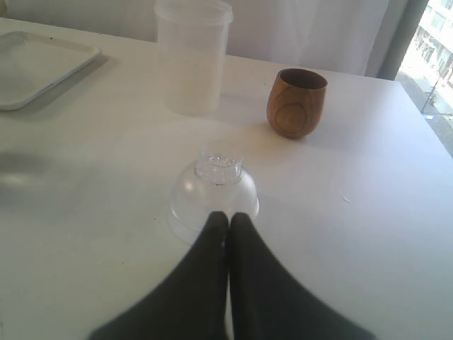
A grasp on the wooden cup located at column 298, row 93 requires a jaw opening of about 7.0 centimeters.
